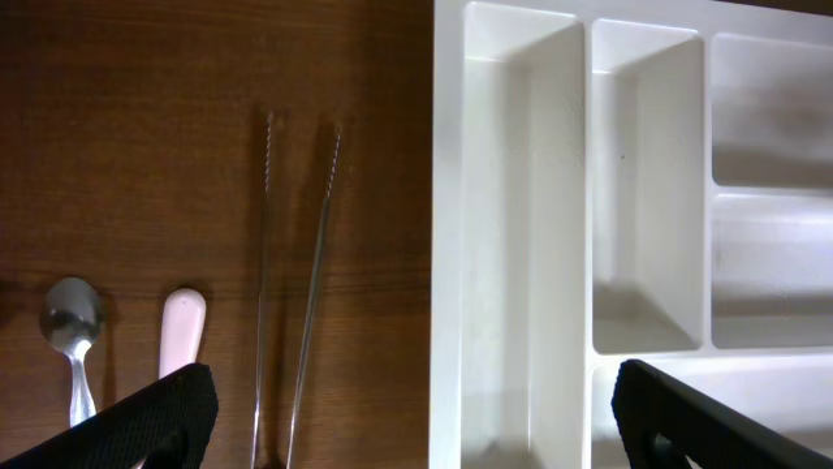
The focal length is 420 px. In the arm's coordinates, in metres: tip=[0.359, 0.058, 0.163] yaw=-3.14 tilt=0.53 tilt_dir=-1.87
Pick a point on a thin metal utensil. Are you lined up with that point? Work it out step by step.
Thin metal utensil: pixel (326, 203)
Where the gripper would land: (367, 301)
Error right in the image ≈ -0.027 m
Error up in the image ≈ 0.061 m
Image right, in the arm's axes = (cos(yaw), sin(yaw)) = (cos(-3.14), sin(-3.14)) = (-1.000, -0.002)
Image up, in the arm's axes = (-sin(yaw), cos(yaw)) = (0.002, -1.000)
Move = error right × image right + error up × image up = -0.027 × (-1.000, -0.002) + 0.061 × (0.002, -1.000) = (0.027, -0.061) m
New position = tip + move = (0.359, 0.058) + (0.027, -0.061) = (0.386, -0.003) m
Length of the move = √(0.027² + (-0.061)²) = 0.067 m
Lined up (within 0.02 m)? 0.067 ≥ 0.02, so no
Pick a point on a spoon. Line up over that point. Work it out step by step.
Spoon: pixel (73, 312)
Where the gripper would land: (367, 301)
Error right in the image ≈ -0.163 m
Error up in the image ≈ -0.004 m
Image right, in the arm's axes = (cos(yaw), sin(yaw)) = (cos(-3.14), sin(-3.14)) = (-1.000, -0.002)
Image up, in the arm's axes = (-sin(yaw), cos(yaw)) = (0.002, -1.000)
Move = error right × image right + error up × image up = -0.163 × (-1.000, -0.002) + (-0.004) × (0.002, -1.000) = (0.163, 0.004) m
New position = tip + move = (0.359, 0.058) + (0.163, 0.004) = (0.522, 0.062) m
Length of the move = √(0.163² + 0.004²) = 0.163 m
Already lined up (within 0.02 m)? 0.163 ≥ 0.02, so no
